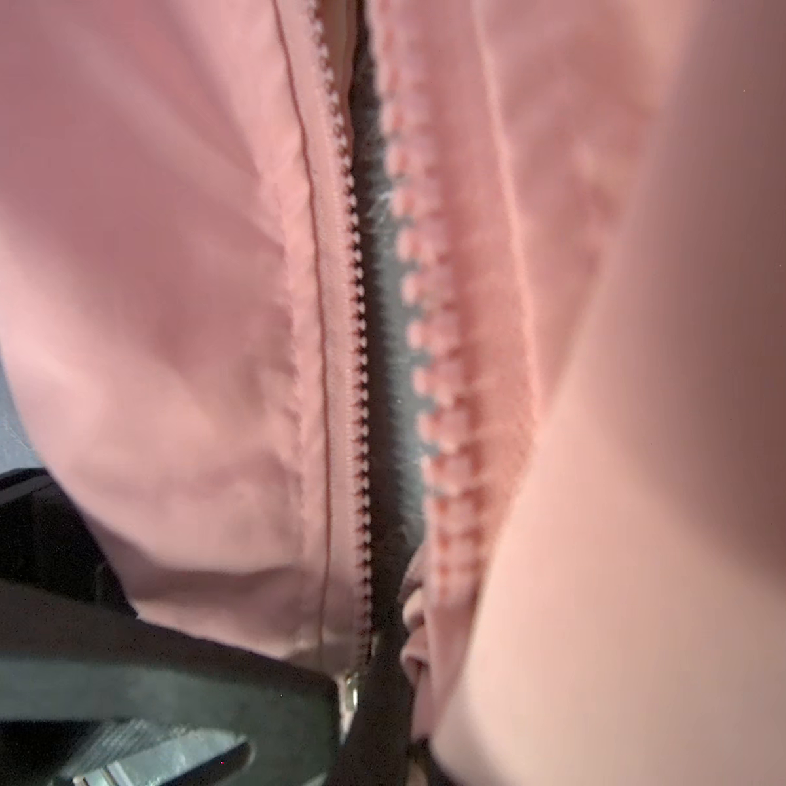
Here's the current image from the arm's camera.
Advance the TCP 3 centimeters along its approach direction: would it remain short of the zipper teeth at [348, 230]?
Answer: no
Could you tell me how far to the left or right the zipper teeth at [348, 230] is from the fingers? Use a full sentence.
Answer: The arm's lateral step to align the jaws with the zipper teeth at [348, 230] is 10 millimeters to the left.
